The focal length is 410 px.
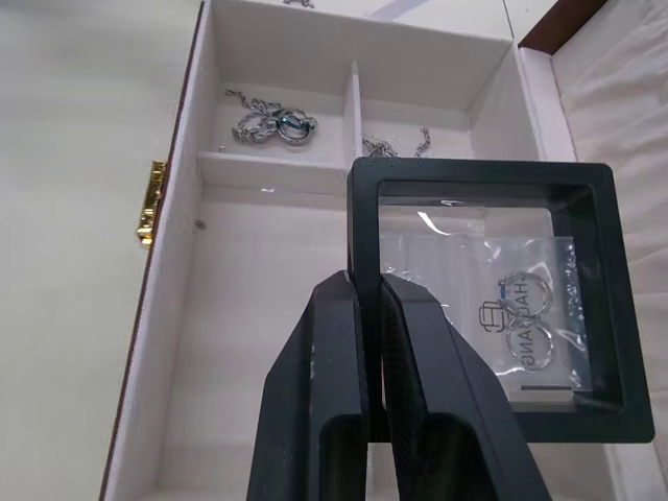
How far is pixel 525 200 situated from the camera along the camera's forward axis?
0.362ft

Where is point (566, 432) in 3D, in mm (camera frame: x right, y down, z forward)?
(53, 40, 91)

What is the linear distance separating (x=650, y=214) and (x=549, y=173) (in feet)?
0.30

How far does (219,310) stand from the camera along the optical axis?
0.19m

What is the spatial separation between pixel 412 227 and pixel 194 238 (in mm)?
128

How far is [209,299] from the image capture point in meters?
0.19

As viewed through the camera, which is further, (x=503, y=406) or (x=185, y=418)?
(x=185, y=418)

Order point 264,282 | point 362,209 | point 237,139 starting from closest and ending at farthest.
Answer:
1. point 362,209
2. point 264,282
3. point 237,139

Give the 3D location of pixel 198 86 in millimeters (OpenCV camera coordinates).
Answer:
(-60, -77, 181)

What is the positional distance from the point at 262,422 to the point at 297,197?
6.54 inches

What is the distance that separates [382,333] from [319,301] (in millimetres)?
22

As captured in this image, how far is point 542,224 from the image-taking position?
0.376ft

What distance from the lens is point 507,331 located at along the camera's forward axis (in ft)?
0.34

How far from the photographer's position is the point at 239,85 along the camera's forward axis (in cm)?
23.6

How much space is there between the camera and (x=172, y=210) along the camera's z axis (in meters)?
0.15

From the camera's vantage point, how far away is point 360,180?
0.333 feet

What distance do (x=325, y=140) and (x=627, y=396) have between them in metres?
0.19

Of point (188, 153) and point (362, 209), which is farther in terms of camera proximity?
point (188, 153)

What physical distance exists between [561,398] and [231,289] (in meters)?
0.14

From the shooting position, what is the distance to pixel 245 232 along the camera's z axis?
8.13 inches

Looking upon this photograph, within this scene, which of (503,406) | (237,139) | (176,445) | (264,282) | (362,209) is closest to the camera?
(503,406)

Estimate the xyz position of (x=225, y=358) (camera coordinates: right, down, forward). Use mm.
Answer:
(-48, 46, 182)

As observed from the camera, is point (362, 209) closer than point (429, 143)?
Yes
